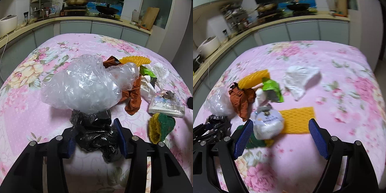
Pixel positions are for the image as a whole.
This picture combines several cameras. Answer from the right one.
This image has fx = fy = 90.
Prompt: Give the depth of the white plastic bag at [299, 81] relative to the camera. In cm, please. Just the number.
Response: 20.1

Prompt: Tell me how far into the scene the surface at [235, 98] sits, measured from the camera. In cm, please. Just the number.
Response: 19.2

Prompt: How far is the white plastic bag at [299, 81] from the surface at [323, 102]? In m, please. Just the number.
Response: 0.069

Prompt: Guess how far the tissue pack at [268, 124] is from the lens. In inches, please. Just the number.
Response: 5.0

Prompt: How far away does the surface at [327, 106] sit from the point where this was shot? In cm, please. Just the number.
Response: 17.5

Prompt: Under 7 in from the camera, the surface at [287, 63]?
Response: no

